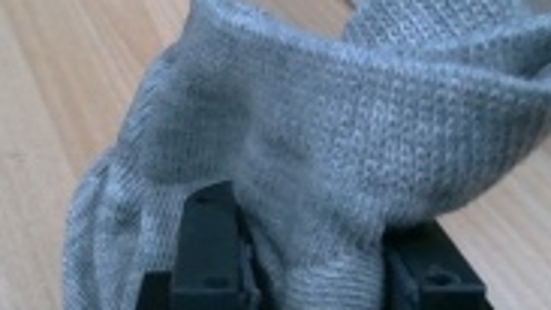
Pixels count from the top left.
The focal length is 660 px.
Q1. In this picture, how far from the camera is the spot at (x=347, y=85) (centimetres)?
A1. 7.4 centimetres.

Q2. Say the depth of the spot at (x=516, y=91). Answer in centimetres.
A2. 7.0 centimetres.

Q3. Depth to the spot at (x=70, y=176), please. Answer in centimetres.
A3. 19.3 centimetres.

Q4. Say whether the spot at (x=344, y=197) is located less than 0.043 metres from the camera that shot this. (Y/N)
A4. N.

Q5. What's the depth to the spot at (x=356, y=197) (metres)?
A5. 0.076 metres.

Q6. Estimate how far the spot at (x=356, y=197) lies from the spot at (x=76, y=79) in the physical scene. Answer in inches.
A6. 6.4 inches.

